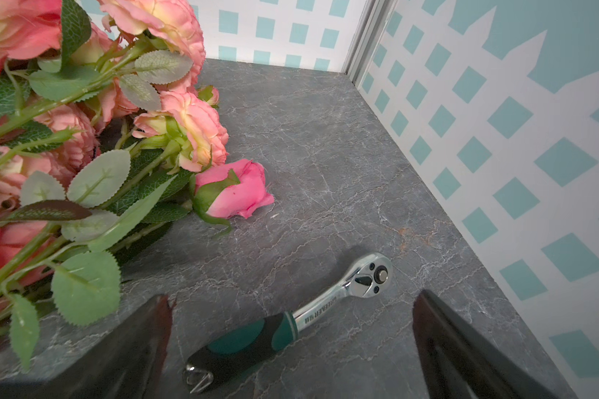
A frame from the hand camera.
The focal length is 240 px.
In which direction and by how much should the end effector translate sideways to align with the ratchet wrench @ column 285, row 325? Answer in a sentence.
With respect to the gripper tips, the lateral displacement of the ratchet wrench @ column 285, row 325 is 0.003 m to the left.
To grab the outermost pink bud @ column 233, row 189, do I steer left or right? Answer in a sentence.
The outermost pink bud @ column 233, row 189 lies to the gripper's left.
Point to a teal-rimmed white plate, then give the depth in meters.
I'd need a view that shows the teal-rimmed white plate, and this one doesn't.
